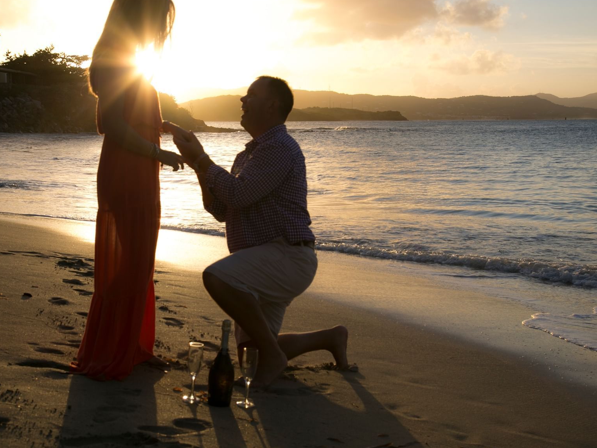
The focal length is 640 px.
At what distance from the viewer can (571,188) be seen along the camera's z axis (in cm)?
1922

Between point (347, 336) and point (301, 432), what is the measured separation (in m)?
1.44

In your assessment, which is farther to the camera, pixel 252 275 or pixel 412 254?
pixel 412 254

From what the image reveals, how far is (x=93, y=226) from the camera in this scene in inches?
410

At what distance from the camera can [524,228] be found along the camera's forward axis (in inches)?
462

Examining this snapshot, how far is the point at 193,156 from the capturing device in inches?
132

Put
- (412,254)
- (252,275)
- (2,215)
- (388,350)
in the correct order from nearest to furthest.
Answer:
(252,275) < (388,350) < (412,254) < (2,215)

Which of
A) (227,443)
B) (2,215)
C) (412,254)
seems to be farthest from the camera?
(2,215)

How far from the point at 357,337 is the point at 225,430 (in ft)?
7.02

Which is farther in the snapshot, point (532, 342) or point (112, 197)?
point (532, 342)

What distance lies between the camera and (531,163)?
30.5 m

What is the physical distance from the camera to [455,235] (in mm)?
10745

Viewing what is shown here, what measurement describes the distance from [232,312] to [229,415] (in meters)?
0.53

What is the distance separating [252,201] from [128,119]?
78cm

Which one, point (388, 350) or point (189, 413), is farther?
point (388, 350)

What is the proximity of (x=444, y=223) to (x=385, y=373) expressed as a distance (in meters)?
8.54

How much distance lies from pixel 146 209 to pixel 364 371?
1676 mm

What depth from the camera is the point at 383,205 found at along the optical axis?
1482cm

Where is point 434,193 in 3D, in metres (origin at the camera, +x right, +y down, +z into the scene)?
(3.77, -0.86, 17.77)

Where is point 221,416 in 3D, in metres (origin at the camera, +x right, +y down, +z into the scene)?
(-0.36, 0.90, 3.00)

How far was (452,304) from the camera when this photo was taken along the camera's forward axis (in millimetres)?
6223

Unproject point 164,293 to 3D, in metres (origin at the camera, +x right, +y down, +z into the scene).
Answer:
(-1.16, 0.60, 5.57)

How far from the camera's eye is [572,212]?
14.1 metres
